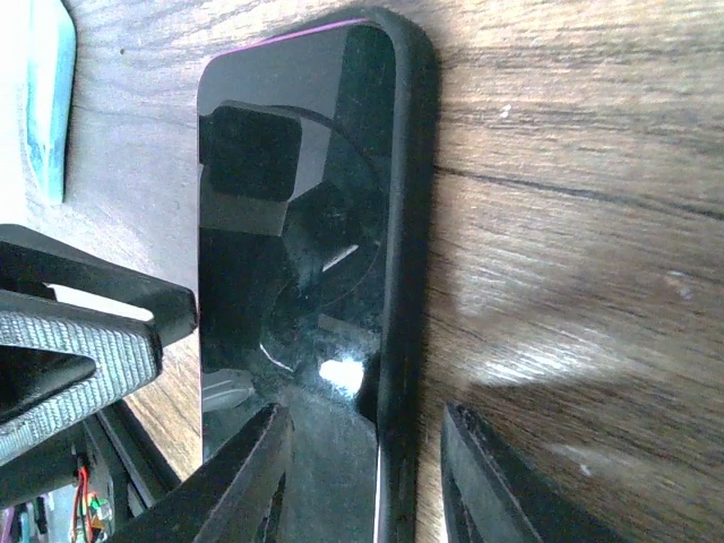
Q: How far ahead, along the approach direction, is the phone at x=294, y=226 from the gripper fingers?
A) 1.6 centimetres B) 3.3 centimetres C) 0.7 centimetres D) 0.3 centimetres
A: B) 3.3 centimetres
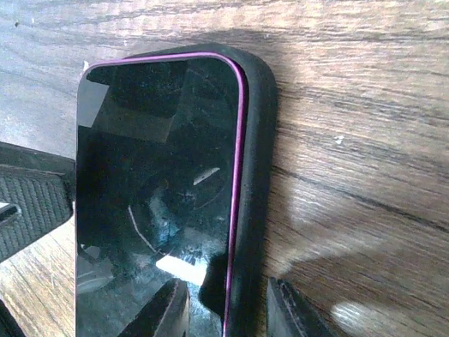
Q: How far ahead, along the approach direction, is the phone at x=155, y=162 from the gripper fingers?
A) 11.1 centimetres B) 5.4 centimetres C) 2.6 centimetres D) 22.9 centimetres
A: C) 2.6 centimetres
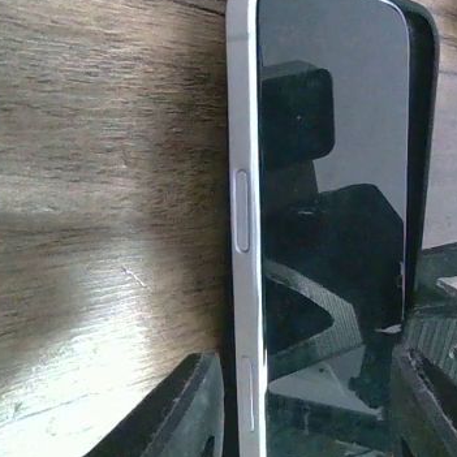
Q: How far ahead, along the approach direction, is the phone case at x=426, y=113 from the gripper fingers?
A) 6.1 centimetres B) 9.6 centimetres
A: B) 9.6 centimetres
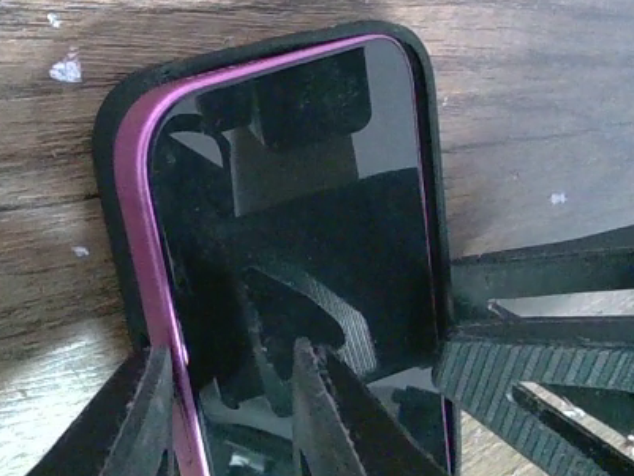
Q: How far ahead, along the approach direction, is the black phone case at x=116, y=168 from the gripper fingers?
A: 1.2 centimetres
